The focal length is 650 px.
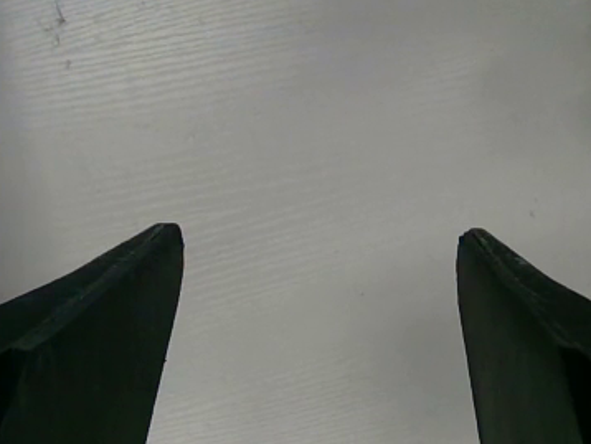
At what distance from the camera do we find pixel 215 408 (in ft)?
1.133

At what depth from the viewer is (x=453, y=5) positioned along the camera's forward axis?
1.065 ft

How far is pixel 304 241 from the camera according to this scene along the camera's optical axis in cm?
33.6

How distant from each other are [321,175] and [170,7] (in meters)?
0.114

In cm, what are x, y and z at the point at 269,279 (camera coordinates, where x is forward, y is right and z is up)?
(33.8, -1.3, -2.9)

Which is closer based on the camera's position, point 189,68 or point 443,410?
point 189,68

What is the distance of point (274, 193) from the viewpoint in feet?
1.094

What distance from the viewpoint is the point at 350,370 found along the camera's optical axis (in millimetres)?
345

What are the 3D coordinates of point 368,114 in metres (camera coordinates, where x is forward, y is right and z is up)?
(0.330, 0.038, 0.056)

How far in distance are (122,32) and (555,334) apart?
11.37 inches

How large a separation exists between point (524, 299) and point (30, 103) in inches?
11.46

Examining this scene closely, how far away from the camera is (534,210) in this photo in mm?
337

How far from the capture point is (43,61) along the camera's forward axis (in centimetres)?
32.3

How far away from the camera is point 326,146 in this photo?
331mm

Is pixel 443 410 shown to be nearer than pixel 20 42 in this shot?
No

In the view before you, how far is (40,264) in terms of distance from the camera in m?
0.335

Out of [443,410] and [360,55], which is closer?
[360,55]

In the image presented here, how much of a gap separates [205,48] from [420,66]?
4.35 inches

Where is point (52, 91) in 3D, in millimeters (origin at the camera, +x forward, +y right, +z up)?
(325, -121, 65)

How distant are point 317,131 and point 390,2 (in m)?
0.077

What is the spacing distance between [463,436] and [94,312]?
0.293 metres
